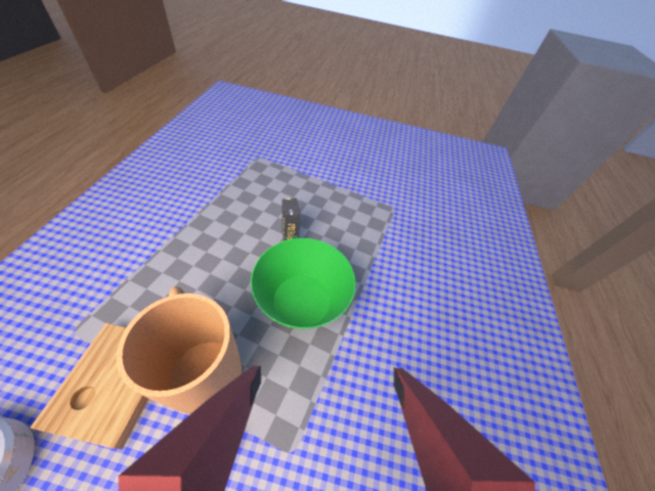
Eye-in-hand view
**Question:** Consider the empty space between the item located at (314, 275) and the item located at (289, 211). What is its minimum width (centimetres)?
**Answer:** 3.3

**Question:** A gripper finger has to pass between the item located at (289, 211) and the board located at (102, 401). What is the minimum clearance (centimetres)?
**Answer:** 19.5

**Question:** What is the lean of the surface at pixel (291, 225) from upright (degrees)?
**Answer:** 0

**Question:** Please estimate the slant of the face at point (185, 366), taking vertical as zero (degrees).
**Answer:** 90

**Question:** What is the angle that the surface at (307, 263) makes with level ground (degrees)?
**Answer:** 66

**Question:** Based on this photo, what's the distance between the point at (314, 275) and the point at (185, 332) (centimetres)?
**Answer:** 17.9

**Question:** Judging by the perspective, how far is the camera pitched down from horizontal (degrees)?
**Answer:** 51

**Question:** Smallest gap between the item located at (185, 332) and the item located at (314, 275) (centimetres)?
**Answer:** 3.8

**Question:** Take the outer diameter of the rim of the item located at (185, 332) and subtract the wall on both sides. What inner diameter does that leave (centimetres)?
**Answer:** 7.9

